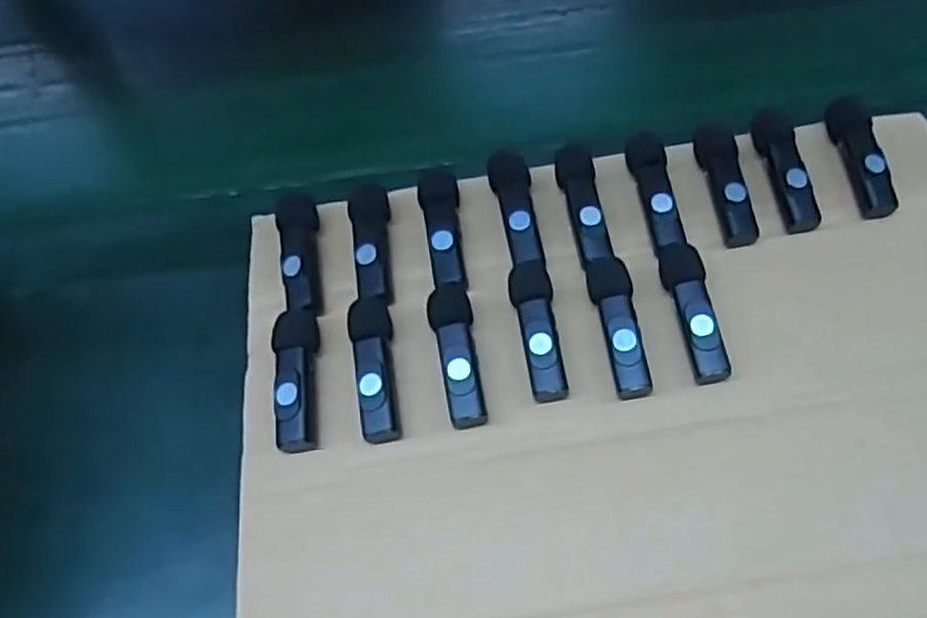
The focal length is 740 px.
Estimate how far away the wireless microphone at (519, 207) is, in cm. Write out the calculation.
Edge pixels: (504, 150), (524, 263)
Actual size parallel to the image plane ≈ 5.5 cm
Apparent size = √((524 - 504)² + (263 - 150)²) = 115 px
Depth = focal length · actual size / apparent size = 740 · 5.5 / 115 = 35.4 cm
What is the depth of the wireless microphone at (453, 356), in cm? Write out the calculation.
Edge pixels: (444, 285), (475, 426)
Actual size parallel to the image plane ≈ 6.4 cm
Apparent size = √((475 - 444)² + (426 - 285)²) = 144 px
Depth = focal length · actual size / apparent size = 740 · 6.4 / 144 = 32.9 cm
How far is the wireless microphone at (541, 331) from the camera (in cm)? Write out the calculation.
Edge pixels: (523, 262), (556, 400)
Actual size parallel to the image plane ≈ 6.3 cm
Apparent size = √((556 - 523)² + (400 - 262)²) = 142 px
Depth = focal length · actual size / apparent size = 740 · 6.3 / 142 = 32.8 cm
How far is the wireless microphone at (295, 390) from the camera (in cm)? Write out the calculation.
Edge pixels: (295, 310), (295, 452)
Actual size parallel to the image plane ≈ 6.3 cm
Apparent size = 452 - 310 = 142 px
Depth = focal length · actual size / apparent size = 740 · 6.3 / 142 = 32.8 cm
